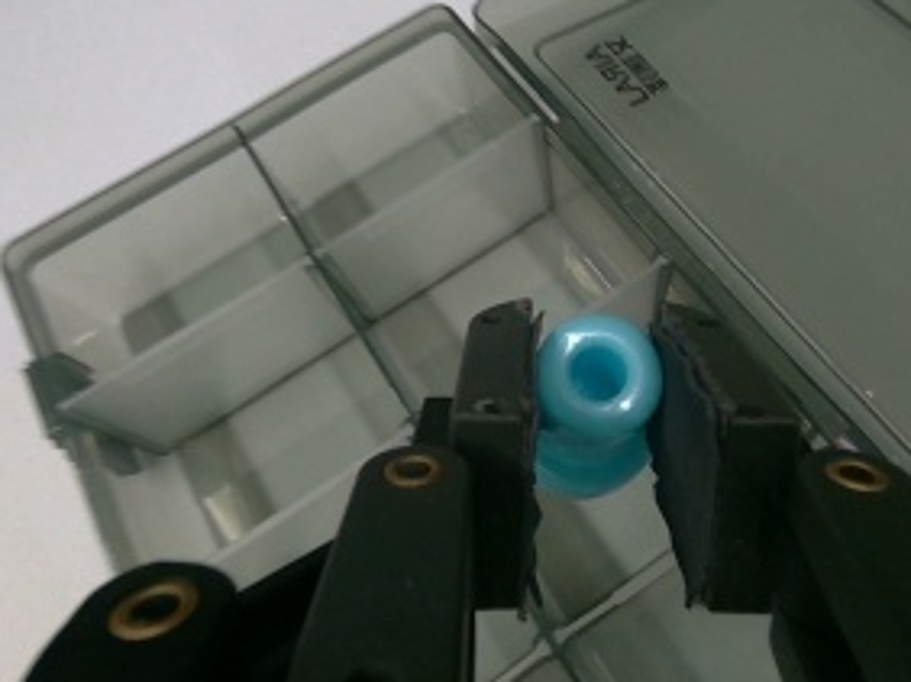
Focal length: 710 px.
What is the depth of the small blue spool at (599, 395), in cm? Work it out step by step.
Physical size ≈ 2.5 cm
Endpoints: (599, 315), (599, 492)
Size in pixels = 492 − 315 = 177 px
Distance from the camera = focal length × physical size ÷ size in pixels = 710 × 2.5 ÷ 177 = 10.0 cm
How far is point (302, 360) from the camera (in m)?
0.188
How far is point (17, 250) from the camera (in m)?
0.168
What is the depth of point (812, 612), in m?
0.067
